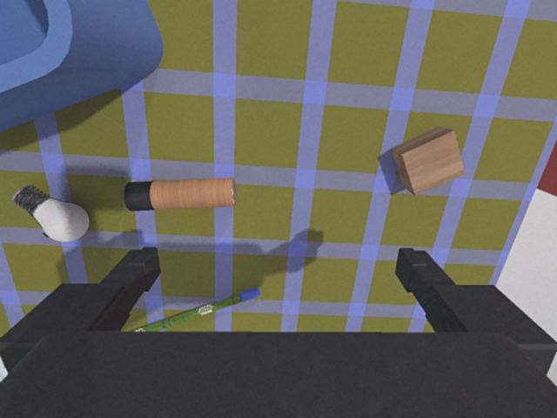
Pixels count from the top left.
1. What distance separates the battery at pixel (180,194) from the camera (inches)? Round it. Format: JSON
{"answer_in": 7}
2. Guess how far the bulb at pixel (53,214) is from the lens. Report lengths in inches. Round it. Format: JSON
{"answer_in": 7}
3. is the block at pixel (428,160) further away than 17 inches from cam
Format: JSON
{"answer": false}
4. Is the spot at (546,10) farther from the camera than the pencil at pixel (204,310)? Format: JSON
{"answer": false}
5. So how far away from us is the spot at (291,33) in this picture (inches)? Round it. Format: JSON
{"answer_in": 7}
